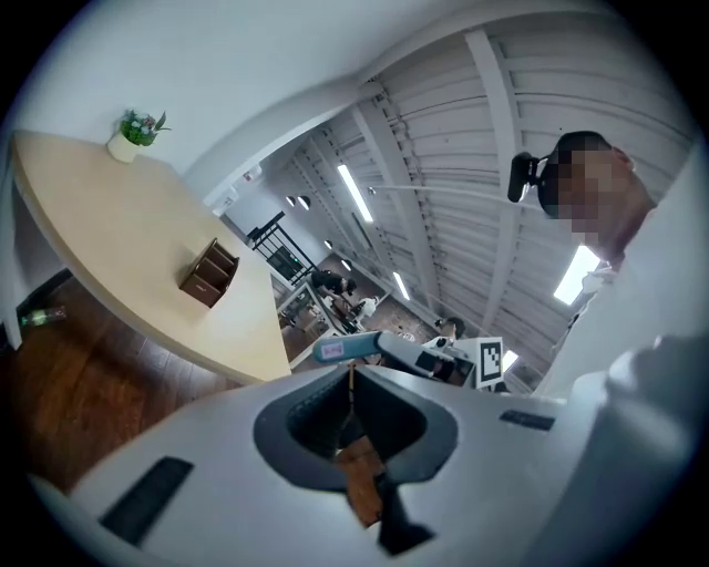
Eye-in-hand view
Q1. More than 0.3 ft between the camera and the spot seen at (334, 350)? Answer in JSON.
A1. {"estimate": true}

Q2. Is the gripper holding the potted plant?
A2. No, the potted plant is standing on the table, away from the gripper.

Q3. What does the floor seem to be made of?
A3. The floor looks like dark brown wood.

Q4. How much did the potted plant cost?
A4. Can't tell from the photo.

